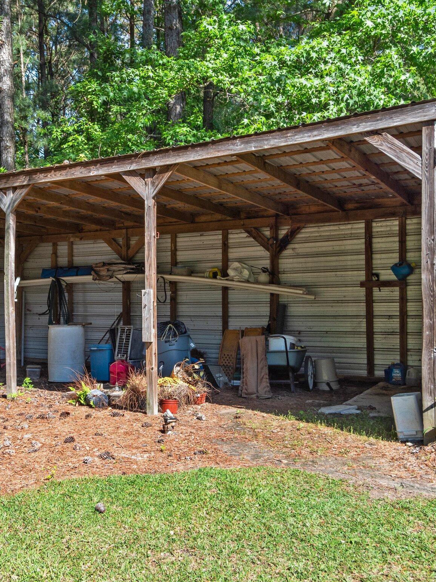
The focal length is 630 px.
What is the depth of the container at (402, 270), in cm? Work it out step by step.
Endpoints: (394, 275), (411, 263)
True span ≈ 28.2 cm
Span in the image = √((411 − 394)² + (275 − 263)²) = 21 px
Distance from the camera = focal length × true span / span in the image = 630 × 28.2 / 21 = 846.0 cm
